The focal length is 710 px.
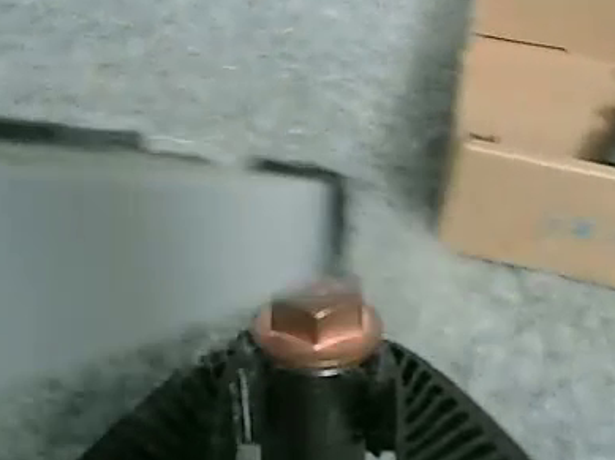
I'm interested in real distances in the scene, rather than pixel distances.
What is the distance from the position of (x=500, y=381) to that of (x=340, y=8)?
222mm

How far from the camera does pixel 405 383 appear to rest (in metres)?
0.111

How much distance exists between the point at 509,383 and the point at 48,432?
0.133 meters

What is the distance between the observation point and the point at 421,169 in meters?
0.284

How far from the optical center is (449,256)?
0.829ft

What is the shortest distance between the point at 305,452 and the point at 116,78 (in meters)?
0.232

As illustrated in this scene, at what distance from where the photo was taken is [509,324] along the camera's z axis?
233mm

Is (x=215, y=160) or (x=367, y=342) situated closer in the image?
(x=367, y=342)

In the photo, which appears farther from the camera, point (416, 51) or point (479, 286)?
point (416, 51)

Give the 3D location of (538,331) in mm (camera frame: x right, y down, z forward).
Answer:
(76, 33, 232)

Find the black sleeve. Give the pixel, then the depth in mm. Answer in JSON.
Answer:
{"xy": [313, 446], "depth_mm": 115}

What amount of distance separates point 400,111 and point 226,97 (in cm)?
7.5

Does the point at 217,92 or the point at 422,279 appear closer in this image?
the point at 422,279

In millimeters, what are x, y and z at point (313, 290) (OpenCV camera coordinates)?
(1, 10, 114)

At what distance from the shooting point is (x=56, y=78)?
1.000ft

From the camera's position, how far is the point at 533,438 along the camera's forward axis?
205 mm

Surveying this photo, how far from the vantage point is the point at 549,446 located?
0.668 feet

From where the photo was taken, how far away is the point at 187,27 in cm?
34.1
